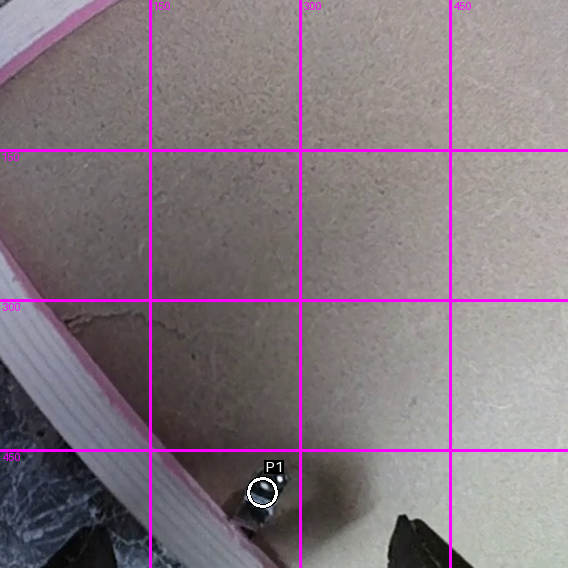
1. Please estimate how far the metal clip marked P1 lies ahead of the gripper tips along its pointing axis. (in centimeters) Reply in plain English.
About 1.8 centimeters along the axis.
